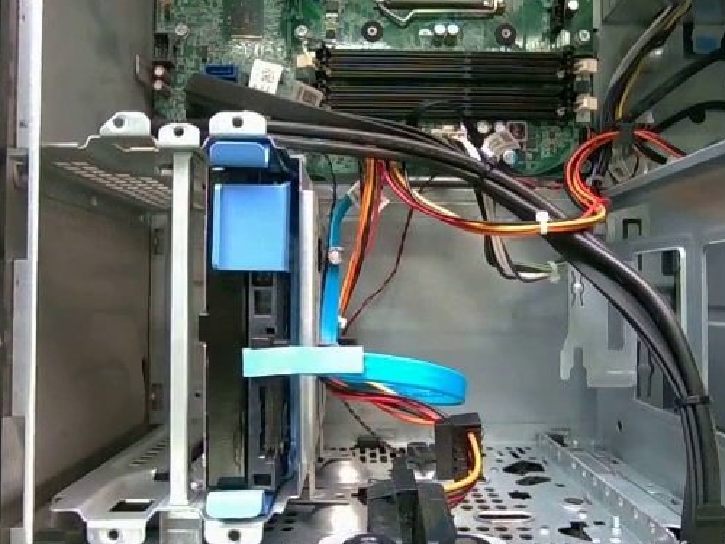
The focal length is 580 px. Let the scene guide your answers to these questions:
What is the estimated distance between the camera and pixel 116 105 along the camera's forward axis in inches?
10.77

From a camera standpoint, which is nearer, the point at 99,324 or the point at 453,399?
the point at 453,399

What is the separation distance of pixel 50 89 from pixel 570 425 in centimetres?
30.7

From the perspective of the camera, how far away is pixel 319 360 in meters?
0.17

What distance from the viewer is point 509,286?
0.33m

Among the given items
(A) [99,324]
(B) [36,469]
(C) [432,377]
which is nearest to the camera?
(C) [432,377]

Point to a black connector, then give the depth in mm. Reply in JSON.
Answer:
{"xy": [456, 444], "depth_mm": 184}

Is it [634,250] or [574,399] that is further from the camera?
[574,399]

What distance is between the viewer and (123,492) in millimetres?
193

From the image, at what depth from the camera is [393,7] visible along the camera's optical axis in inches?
12.57

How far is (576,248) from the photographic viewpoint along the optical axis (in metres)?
0.23

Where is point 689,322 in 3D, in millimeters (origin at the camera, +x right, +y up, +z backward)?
(131, -20, -225)

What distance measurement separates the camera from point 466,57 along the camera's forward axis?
1.032ft

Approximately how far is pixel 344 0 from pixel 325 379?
0.22m

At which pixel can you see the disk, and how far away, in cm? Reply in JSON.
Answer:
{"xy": [257, 340], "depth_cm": 17.7}

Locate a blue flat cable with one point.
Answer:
(403,376)

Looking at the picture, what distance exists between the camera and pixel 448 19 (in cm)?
32.1

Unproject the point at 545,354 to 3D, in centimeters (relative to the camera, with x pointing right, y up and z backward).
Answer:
(10.7, -4.8, -33.0)

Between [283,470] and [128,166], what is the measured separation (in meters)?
0.12

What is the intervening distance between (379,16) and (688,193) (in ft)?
0.62
